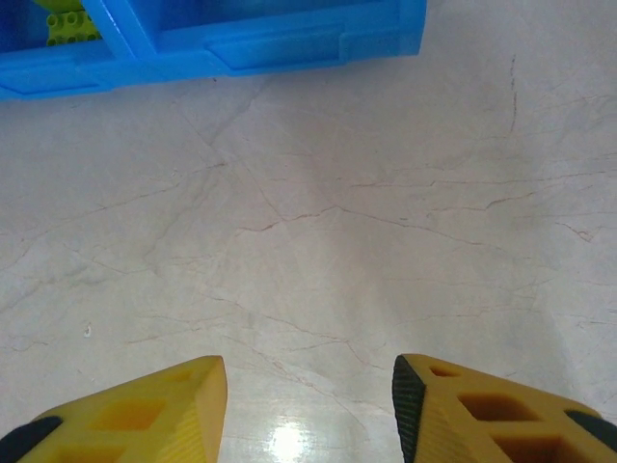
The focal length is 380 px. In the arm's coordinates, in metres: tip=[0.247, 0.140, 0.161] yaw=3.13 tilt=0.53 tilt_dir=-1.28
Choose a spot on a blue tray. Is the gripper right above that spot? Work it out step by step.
Blue tray: pixel (157, 40)
Going straight down, the gripper lands at: (351, 298)
Offset right in the image ≈ -0.098 m
Offset up in the image ≈ 0.146 m
Image right, in the arm's axes = (cos(yaw), sin(yaw)) = (cos(3.13), sin(3.13)) = (-1.000, 0.012)
Image up, in the arm's axes = (-sin(yaw), cos(yaw)) = (-0.012, -1.000)
Move = offset right × image right + offset up × image up = -0.098 × (-1.000, 0.012) + 0.146 × (-0.012, -1.000) = (0.096, -0.147) m
New position = tip + move = (0.247, 0.140) + (0.096, -0.147) = (0.343, -0.007) m
Distance to move = √(0.096² + (-0.147)²) = 0.176 m
Lined up (within 0.02 m)? 0.176 ≥ 0.02, so no
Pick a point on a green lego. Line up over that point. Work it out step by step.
Green lego: pixel (69, 28)
Going straight down, the gripper lands at: (351, 298)
Offset right in the image ≈ -0.191 m
Offset up in the image ≈ 0.189 m
Image right, in the arm's axes = (cos(yaw), sin(yaw)) = (cos(3.13), sin(3.13)) = (-1.000, 0.012)
Image up, in the arm's axes = (-sin(yaw), cos(yaw)) = (-0.012, -1.000)
Move = offset right × image right + offset up × image up = -0.191 × (-1.000, 0.012) + 0.189 × (-0.012, -1.000) = (0.189, -0.191) m
New position = tip + move = (0.247, 0.140) + (0.189, -0.191) = (0.436, -0.051) m
Distance to move = √(0.189² + (-0.191)²) = 0.269 m
Lined up to begin with (within 0.02 m)? 0.269 ≥ 0.02, so no
